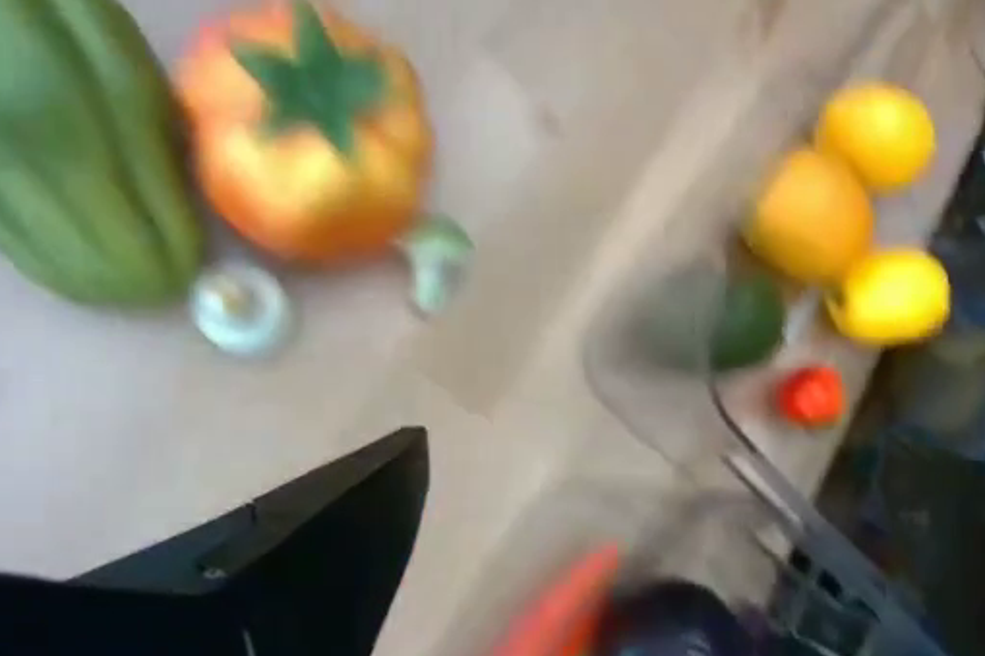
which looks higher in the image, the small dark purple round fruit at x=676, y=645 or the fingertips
the fingertips
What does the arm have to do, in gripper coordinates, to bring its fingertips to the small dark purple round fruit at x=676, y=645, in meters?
0.031 m to the right / 0.149 m down / 0.107 m forward
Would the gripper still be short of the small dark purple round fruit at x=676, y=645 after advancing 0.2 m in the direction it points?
no
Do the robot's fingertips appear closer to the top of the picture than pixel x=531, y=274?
no
